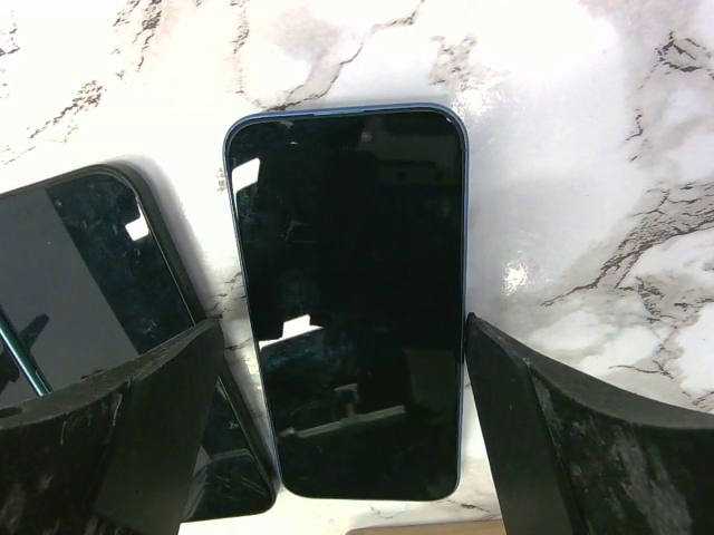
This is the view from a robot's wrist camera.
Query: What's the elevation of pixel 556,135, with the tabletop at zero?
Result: 0.000 m.
